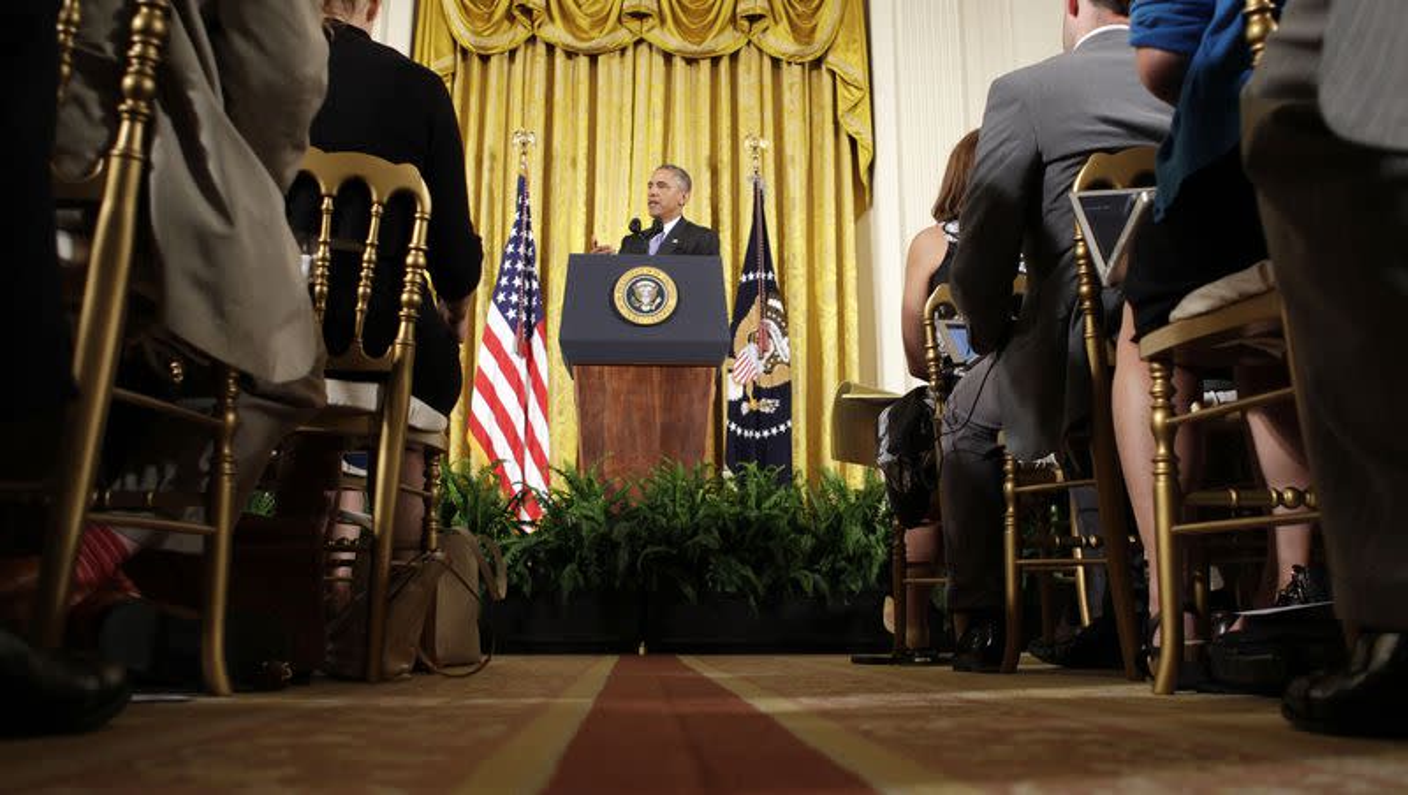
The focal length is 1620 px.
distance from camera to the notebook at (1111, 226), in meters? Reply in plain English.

Somewhere near 3.40 m.

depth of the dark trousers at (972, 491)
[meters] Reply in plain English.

The camera is 4.05 m from the dark trousers at (972, 491).

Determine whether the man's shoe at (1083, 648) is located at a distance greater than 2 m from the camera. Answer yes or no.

Yes

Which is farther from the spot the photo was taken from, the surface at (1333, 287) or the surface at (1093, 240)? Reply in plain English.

It's the surface at (1093, 240).

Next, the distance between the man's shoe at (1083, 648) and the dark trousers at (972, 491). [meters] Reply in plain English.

I'd say 0.47 m.

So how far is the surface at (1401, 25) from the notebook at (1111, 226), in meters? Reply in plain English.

I'd say 1.09 m.

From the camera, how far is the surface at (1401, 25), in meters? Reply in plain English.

2.34 m or so.

